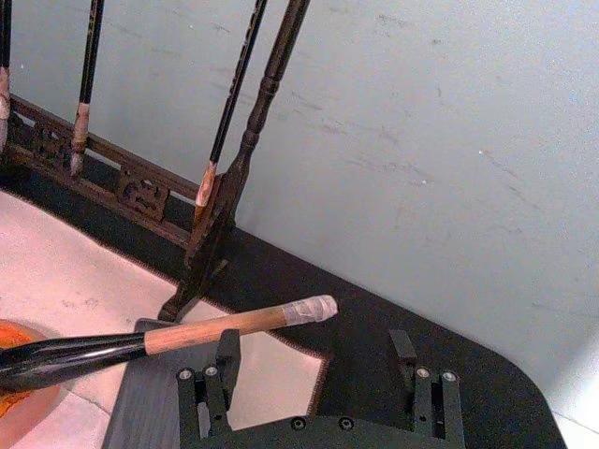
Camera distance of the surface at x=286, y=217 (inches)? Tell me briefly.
Maybe 18.7 in.
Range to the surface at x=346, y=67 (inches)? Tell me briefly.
Its depth is about 15.4 in.
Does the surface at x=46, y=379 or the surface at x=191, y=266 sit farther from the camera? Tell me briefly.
The surface at x=191, y=266 is more distant.
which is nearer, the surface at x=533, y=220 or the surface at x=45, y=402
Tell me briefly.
It's the surface at x=45, y=402.
